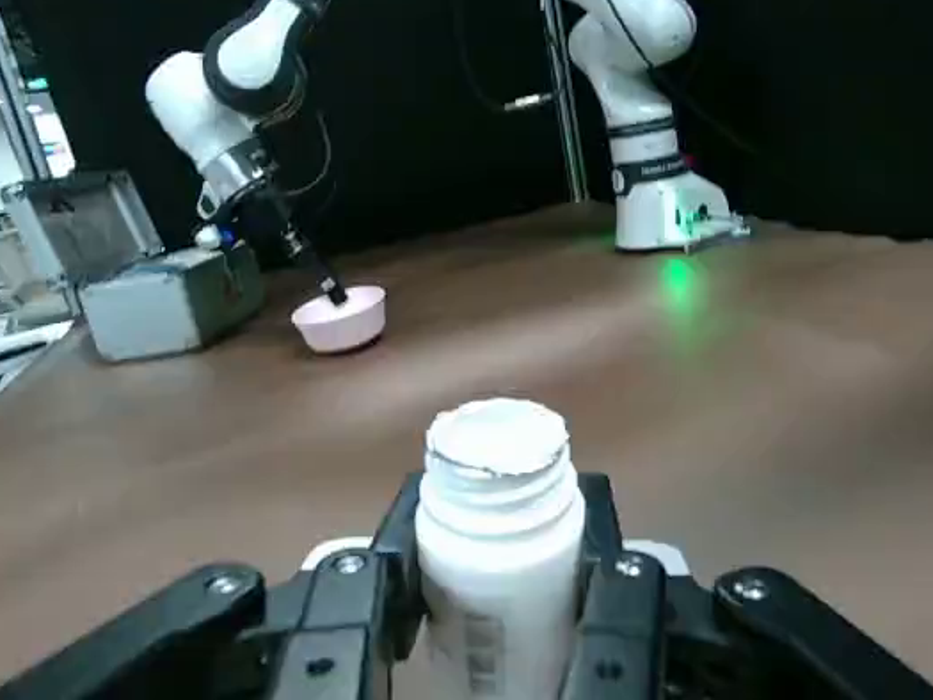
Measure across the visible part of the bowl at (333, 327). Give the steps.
Physical size ≈ 10.8 cm
Edge pixels: (301, 333), (384, 308)
Size in the image = √((384 - 301)² + (333 - 308)²) = 87 px
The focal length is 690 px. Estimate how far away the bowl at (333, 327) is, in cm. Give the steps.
Distance from the camera = focal length · physical size / size in the image = 690 · 10.8 / 87 = 85.7 cm
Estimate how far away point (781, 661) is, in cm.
8.8
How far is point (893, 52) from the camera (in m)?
0.88
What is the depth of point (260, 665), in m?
0.09
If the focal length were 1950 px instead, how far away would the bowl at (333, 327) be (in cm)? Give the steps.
Distance from the camera = focal length · physical size / size in the image = 1950 · 10.8 / 87 = 242.1 cm
